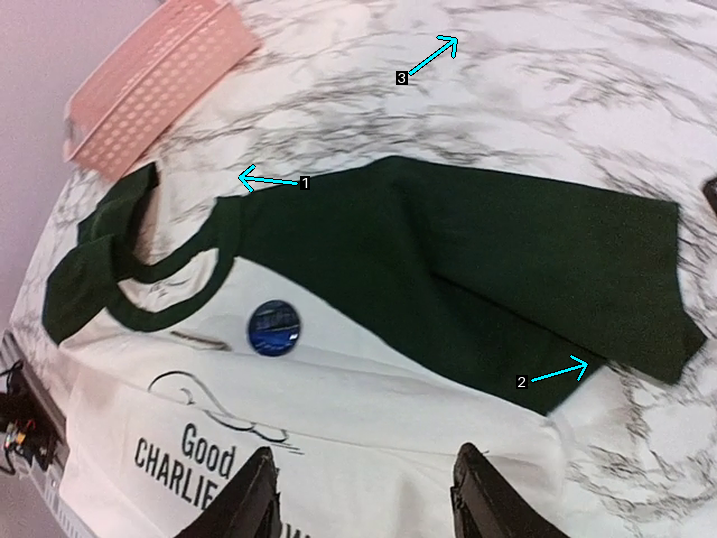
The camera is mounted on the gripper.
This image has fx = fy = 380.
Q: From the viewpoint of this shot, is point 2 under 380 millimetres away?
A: yep
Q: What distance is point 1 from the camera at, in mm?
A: about 353 millimetres
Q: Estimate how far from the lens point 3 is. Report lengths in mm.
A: about 325 millimetres
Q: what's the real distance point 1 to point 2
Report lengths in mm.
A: about 330 millimetres
